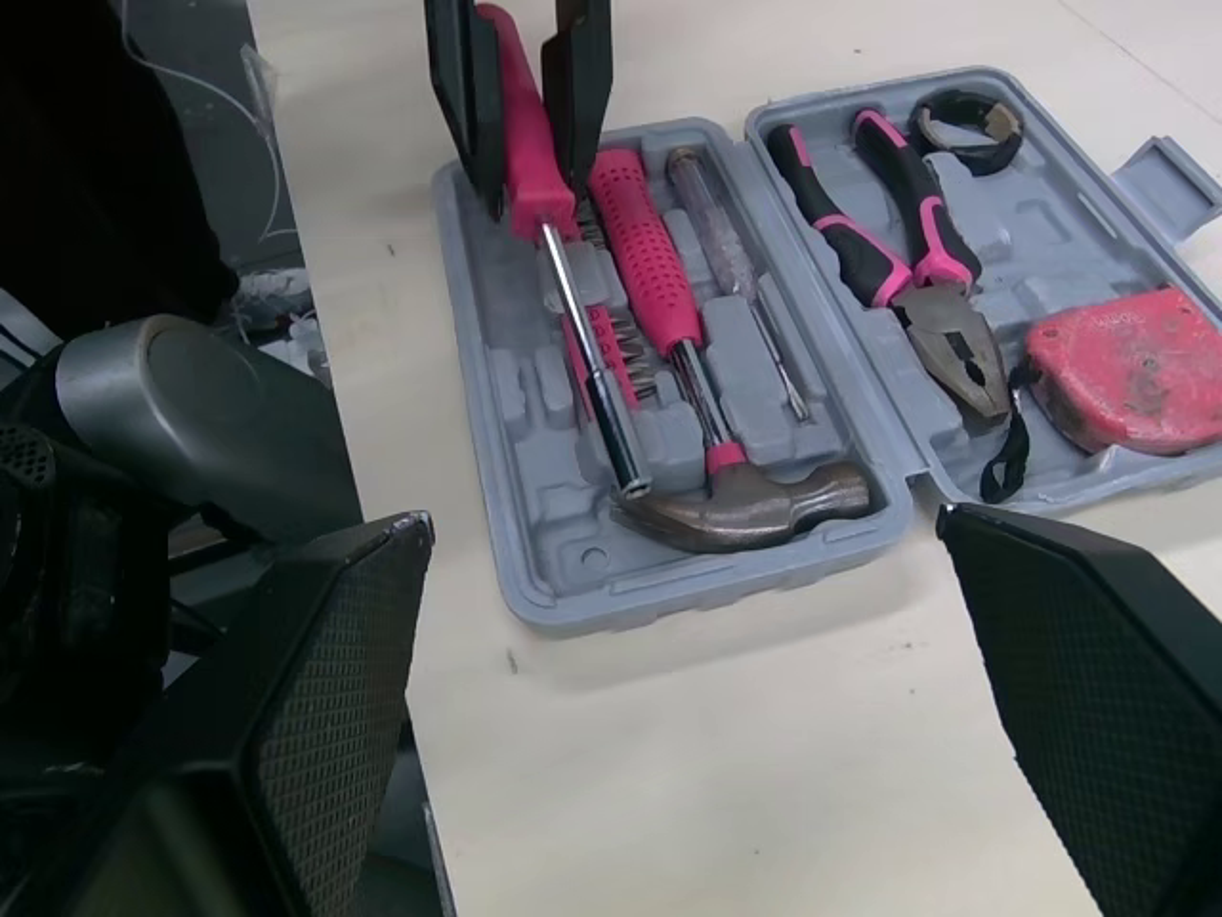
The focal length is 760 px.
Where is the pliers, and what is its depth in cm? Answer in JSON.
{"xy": [951, 339], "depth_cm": 25.2}
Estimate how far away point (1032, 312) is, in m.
0.260
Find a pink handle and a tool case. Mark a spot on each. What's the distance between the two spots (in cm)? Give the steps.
Pink handle: at (646, 258), depth ≈ 27.1 cm
Tool case: at (1066, 237), depth ≈ 27.9 cm
Difference in the image plane ≈ 15.8 cm
Depth difference = 27.9 - 27.1 = 0.8 cm
Distance = √(difference in the image plane² + depth difference²) = √(15.8² + 0.8²) = 15.8 cm
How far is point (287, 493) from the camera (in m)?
0.384
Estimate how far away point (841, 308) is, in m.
0.260
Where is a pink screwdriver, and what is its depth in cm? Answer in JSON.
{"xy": [541, 199], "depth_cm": 21.7}
